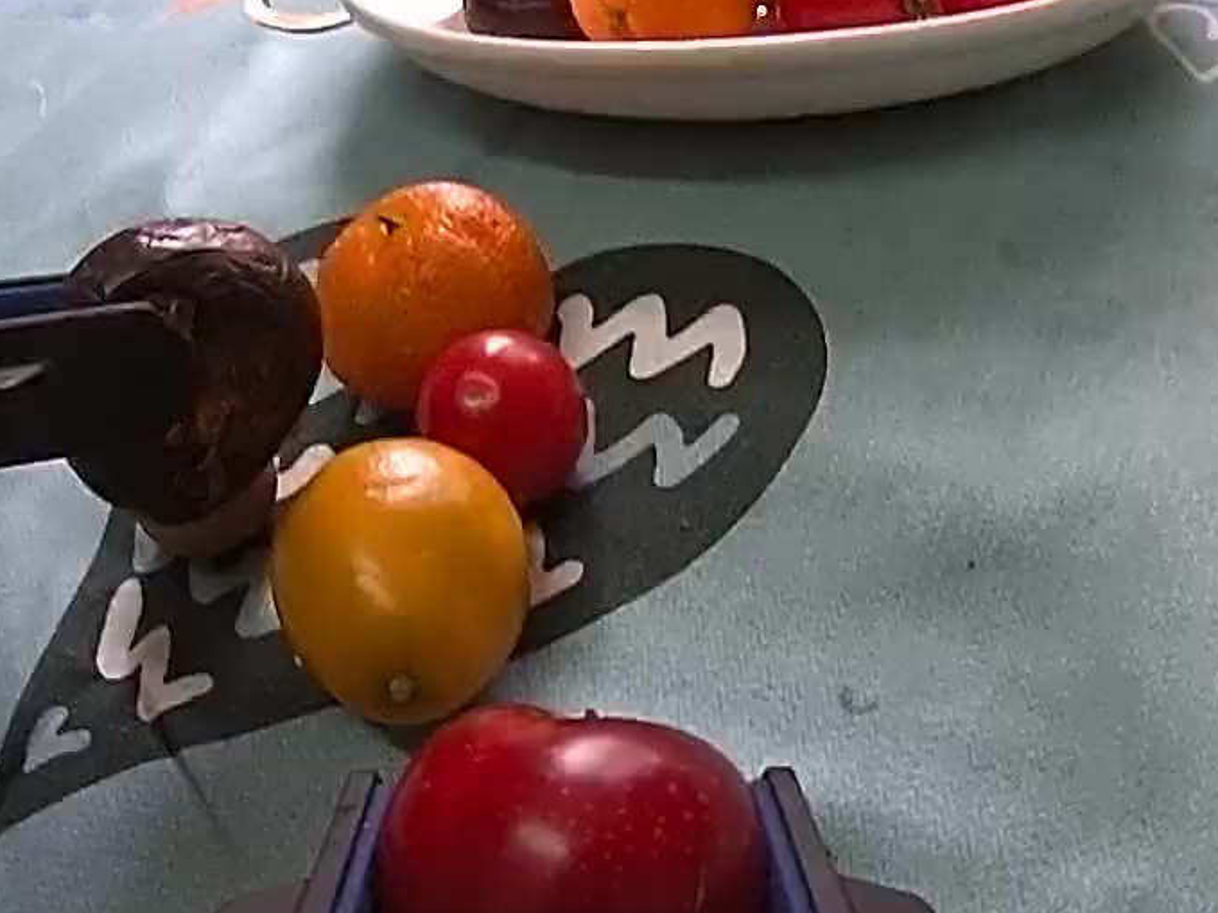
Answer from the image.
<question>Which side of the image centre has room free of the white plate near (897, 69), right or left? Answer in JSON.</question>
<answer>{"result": "left"}</answer>
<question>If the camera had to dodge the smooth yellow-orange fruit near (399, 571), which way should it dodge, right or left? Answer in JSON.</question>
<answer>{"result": "right"}</answer>
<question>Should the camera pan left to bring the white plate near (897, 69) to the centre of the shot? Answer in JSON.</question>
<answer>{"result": "no"}</answer>
